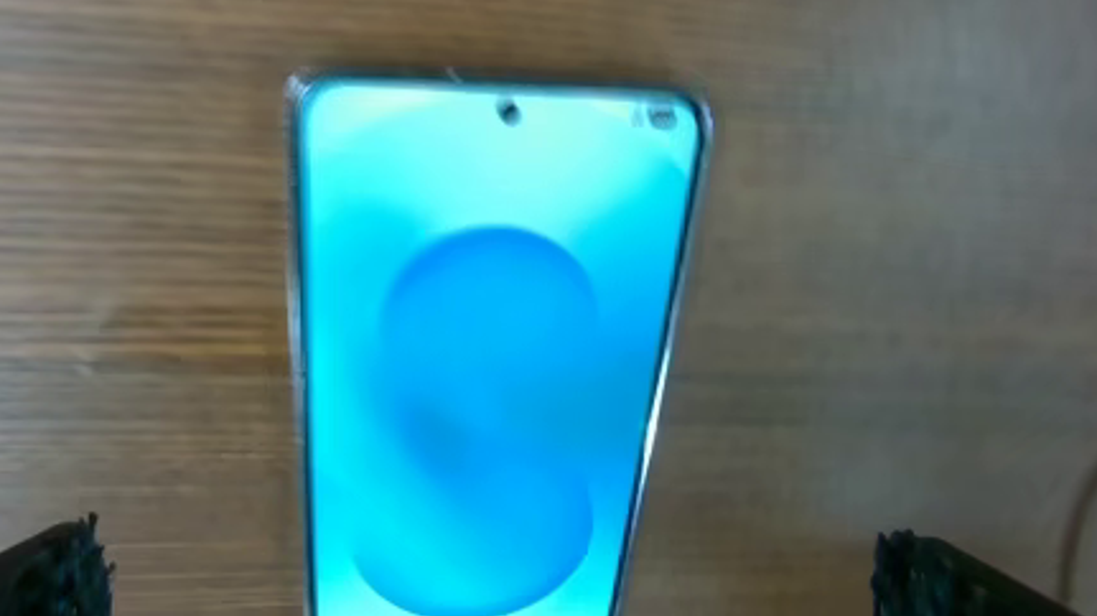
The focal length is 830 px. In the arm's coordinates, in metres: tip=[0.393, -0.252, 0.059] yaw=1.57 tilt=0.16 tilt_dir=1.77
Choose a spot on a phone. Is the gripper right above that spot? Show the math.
Phone: at (492, 194)
Spot straight below the gripper: (448, 325)
Offset right in the picture ≈ 0.008 m
Offset up in the picture ≈ 0.025 m
Picture right, in the arm's axes = (cos(yaw), sin(yaw)) = (cos(1.57), sin(1.57)) = (0.001, 1.000)
Picture up, in the arm's axes = (-sin(yaw), cos(yaw)) = (-1.000, 0.001)
Move = offset right · picture right + offset up · picture up = 0.008 · (0.001, 1.000) + 0.025 · (-1.000, 0.001) = (-0.025, 0.008) m
Goal = tip + move = (0.393, -0.252) + (-0.025, 0.008) = (0.368, -0.244) m
Length of the move = √((-0.025)² + 0.008²) = 0.026 m
Lined up (within 0.02 m)? 0.026 ≥ 0.02, so no
